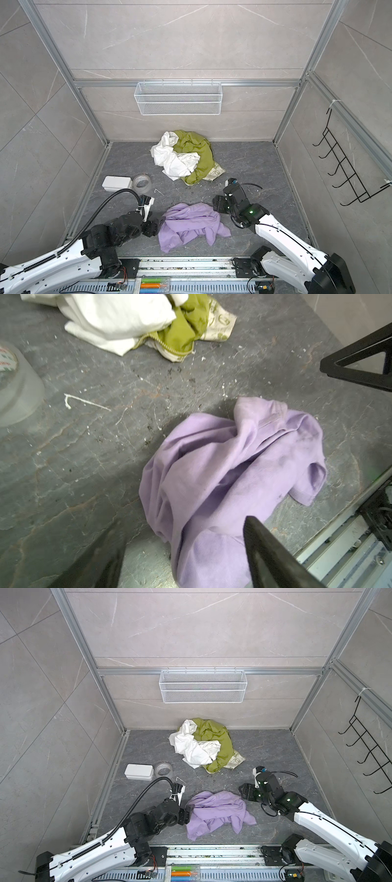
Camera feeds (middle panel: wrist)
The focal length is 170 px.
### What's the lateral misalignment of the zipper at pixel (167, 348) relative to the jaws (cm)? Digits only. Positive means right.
-2.9

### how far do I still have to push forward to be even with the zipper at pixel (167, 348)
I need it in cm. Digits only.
27.0

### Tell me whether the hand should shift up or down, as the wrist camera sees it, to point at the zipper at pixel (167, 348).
up

